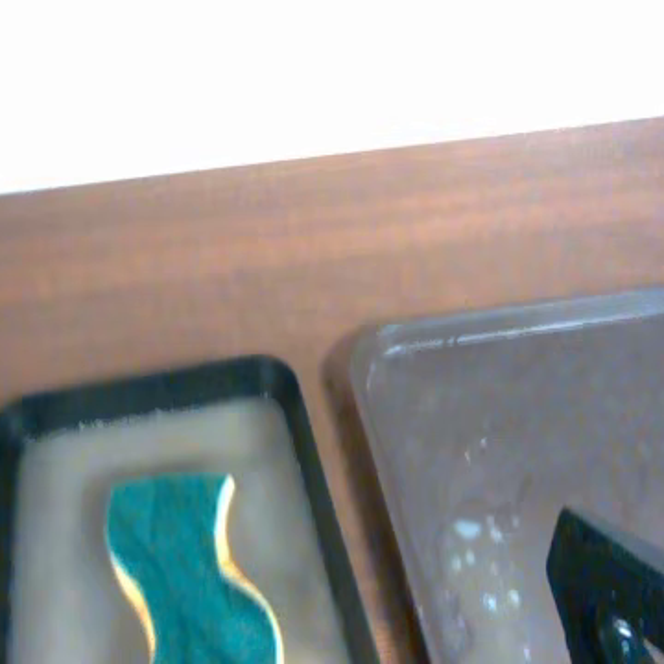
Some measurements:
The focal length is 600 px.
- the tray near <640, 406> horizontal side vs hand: Right.
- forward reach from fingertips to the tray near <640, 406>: 0.260 m.
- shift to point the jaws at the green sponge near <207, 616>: Left: 0.025 m, then down: 0.178 m.
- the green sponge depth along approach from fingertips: 0.128 m.
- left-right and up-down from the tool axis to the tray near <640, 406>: Right: 0.251 m, then down: 0.143 m.
